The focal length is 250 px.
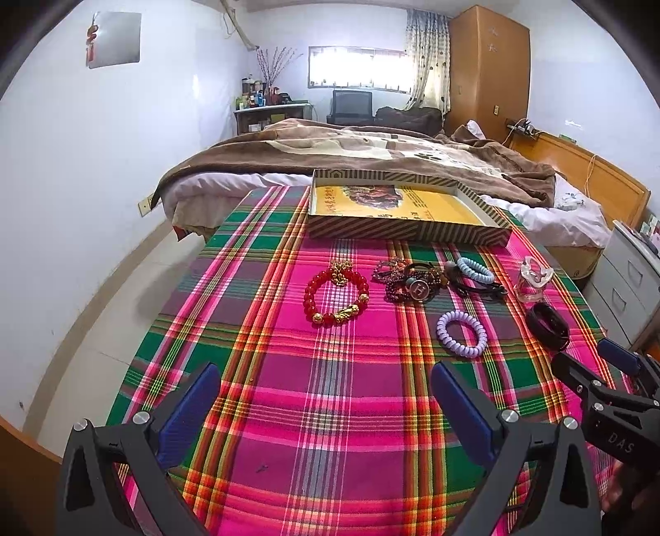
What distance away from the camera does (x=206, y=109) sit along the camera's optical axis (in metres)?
1.51

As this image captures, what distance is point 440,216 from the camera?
0.40m

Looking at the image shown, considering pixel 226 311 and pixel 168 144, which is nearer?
pixel 226 311

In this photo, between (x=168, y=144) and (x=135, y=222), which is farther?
(x=168, y=144)

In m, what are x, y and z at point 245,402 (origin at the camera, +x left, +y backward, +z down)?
(0.060, -0.167, 0.084)

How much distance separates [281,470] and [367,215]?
35.5 cm

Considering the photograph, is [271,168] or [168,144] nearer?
[271,168]

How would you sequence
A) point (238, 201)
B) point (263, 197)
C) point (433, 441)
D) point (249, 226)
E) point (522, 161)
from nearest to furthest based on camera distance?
1. point (433, 441)
2. point (249, 226)
3. point (263, 197)
4. point (238, 201)
5. point (522, 161)

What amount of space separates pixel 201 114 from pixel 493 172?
2079 millimetres

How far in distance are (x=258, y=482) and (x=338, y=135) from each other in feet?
4.64

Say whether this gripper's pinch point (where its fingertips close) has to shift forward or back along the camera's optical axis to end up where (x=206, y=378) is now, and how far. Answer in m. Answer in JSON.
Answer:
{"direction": "back", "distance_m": 0.038}

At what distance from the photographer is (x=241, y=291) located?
258mm

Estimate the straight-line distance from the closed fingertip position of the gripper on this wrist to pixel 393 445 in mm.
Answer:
85

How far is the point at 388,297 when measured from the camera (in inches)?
9.96

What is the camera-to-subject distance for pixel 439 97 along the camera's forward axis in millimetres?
1923

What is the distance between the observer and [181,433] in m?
0.07

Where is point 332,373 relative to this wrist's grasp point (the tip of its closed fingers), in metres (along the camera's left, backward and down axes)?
(-0.004, -0.059, 0.031)

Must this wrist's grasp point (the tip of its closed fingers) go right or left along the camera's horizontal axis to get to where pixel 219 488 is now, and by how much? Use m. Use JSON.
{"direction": "left", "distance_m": 0.069}

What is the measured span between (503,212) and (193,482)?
0.67 metres

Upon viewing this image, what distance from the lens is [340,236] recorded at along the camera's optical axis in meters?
0.33

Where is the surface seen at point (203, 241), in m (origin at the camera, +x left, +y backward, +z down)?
(0.703, -1.312, -0.270)

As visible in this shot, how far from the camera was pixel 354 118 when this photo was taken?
2.23m

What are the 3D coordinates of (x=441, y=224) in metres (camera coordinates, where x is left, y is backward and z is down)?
(-0.156, -0.314, -0.088)

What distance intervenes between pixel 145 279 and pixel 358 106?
2.51 metres

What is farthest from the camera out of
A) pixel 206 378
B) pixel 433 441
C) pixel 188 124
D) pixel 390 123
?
pixel 390 123

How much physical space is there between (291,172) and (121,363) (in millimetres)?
927

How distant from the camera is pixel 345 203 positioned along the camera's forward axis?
0.42 metres
